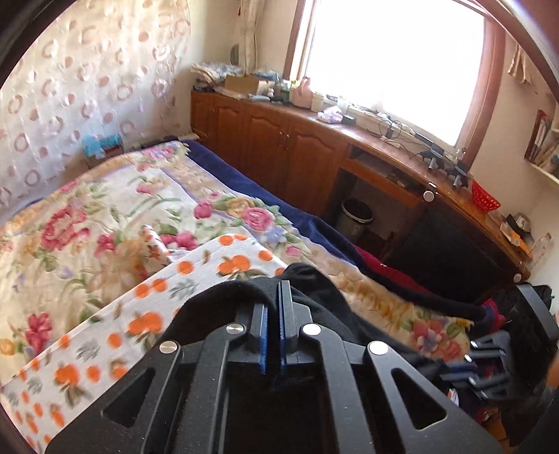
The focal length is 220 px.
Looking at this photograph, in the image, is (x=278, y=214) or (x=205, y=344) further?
(x=278, y=214)

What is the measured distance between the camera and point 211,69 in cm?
123.6

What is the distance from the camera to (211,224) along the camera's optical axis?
0.676m

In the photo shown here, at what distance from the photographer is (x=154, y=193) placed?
0.734 meters

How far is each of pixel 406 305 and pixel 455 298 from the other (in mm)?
211

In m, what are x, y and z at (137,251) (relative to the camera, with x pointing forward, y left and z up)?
(0.525, 0.393, -0.044)

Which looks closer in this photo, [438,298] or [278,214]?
[438,298]

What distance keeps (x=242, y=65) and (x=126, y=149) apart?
1138mm

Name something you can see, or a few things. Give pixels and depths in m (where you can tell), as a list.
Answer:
- bin (356, 217): 1.316 m
- black garment (314, 297)

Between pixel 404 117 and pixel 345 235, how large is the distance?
91.2cm

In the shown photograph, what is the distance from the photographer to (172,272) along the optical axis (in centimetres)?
24.1

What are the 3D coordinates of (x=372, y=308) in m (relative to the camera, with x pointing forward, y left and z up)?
(0.549, -0.280, -0.208)

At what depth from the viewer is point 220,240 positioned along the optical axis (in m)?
0.292

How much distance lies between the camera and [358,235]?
135.6cm

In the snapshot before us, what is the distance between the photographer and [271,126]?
1.203m

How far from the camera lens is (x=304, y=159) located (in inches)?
46.36

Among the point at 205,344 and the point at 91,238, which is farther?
the point at 91,238

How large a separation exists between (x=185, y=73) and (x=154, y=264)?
167.7cm
